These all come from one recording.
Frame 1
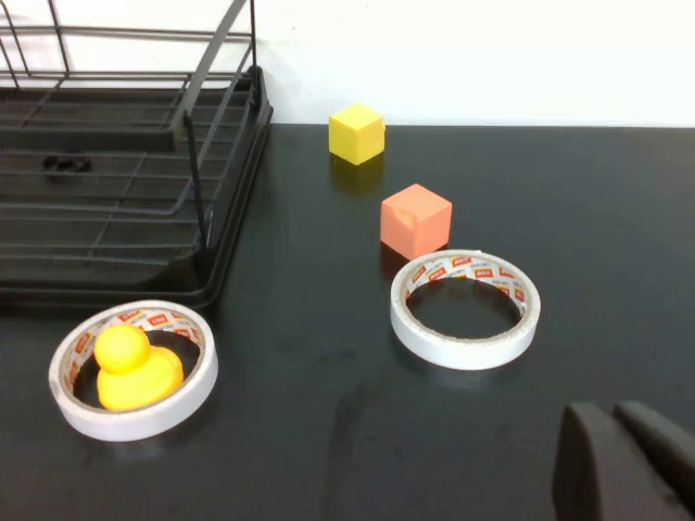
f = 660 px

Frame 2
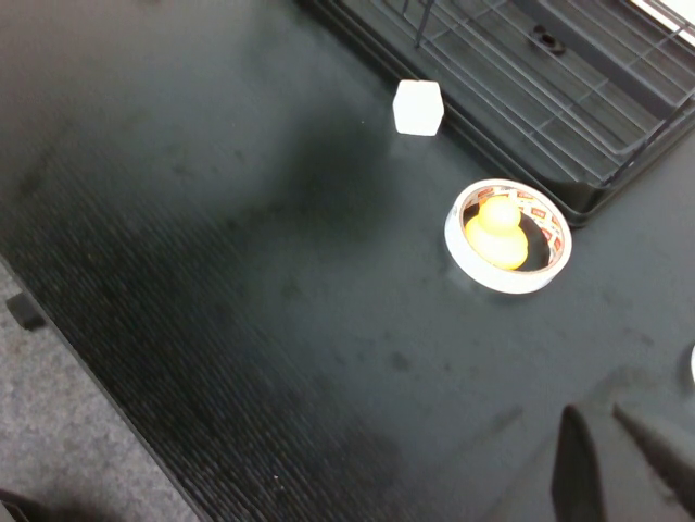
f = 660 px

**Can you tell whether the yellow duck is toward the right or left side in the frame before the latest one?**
Left.

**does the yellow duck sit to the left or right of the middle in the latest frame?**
Right.

